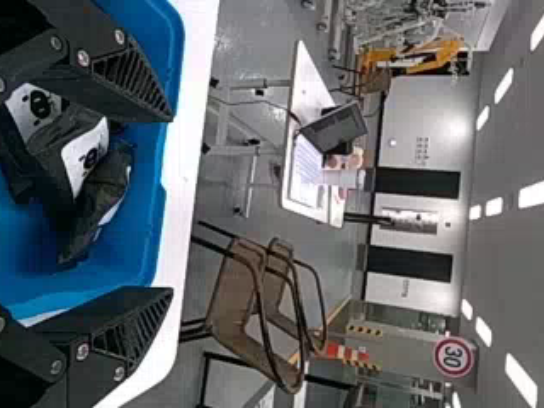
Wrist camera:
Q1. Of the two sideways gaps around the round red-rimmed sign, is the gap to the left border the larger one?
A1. yes

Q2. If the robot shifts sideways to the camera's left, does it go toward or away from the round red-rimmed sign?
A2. away from

